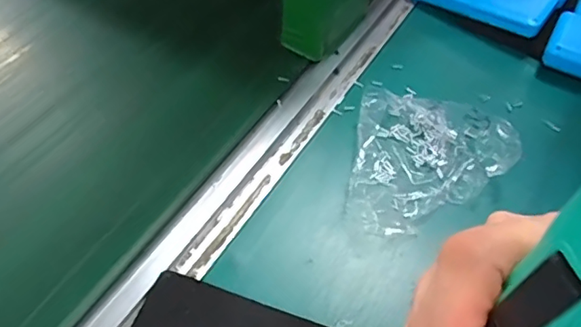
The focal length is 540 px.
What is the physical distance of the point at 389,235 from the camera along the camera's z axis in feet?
1.287

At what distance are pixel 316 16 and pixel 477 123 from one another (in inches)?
6.38

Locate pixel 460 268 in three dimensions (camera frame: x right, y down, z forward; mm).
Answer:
(46, 28, 146)

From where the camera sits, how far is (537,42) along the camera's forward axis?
0.520 m

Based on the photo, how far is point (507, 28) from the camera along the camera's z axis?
0.524 metres

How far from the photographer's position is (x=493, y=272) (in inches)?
5.65

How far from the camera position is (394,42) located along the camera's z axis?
21.14 inches

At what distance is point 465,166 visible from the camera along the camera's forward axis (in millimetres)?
431

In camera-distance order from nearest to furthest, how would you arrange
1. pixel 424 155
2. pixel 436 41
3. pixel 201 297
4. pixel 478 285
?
pixel 478 285 < pixel 201 297 < pixel 424 155 < pixel 436 41

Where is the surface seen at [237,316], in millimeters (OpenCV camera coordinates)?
(-34, 96, 341)

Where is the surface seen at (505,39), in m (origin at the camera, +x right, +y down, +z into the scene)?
(0.211, -0.122, 0.531)

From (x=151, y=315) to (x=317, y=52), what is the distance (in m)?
0.280

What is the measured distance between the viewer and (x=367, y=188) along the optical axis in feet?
1.360

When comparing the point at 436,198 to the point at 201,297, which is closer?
the point at 201,297

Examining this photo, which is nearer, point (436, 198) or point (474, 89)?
point (436, 198)

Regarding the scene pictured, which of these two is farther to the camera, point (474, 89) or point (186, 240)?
point (474, 89)

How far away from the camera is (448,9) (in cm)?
54.9

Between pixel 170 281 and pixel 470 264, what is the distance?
0.246 m

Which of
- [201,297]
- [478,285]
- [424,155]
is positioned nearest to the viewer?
[478,285]

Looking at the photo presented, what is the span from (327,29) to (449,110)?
131 mm

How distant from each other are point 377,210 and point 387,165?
4.6 cm

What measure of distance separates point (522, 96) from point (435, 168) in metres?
0.127

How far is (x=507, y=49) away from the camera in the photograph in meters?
0.531
